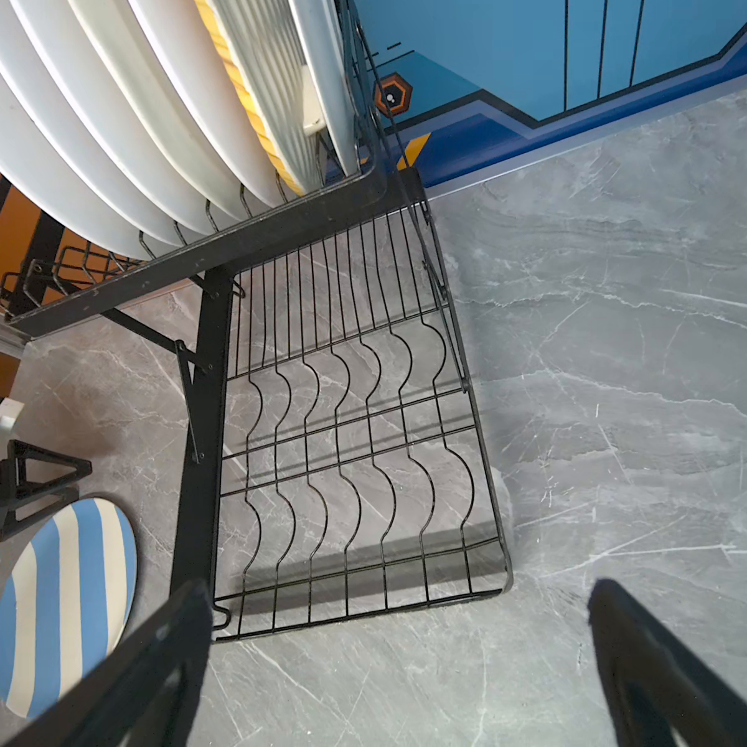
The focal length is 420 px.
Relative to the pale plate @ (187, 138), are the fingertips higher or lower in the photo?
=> lower
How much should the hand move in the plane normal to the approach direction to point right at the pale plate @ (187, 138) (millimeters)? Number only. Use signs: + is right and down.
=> [-104, -89]
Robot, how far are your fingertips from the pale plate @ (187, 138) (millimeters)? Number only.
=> 212
